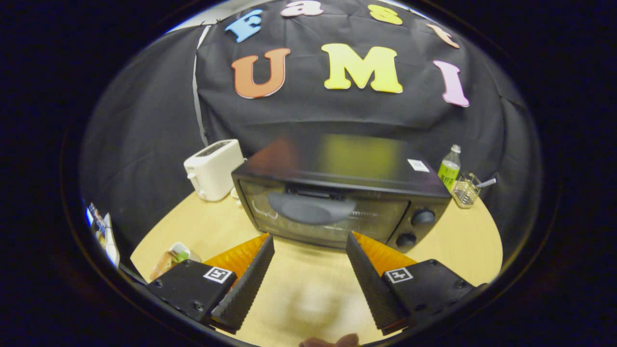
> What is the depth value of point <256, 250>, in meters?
approximately 0.104 meters
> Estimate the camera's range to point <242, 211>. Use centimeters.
approximately 40.5 centimeters
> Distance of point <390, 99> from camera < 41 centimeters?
nope
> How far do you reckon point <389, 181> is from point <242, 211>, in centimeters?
approximately 39.2 centimeters
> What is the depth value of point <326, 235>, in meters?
approximately 0.247 meters
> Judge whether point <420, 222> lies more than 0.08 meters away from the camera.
yep
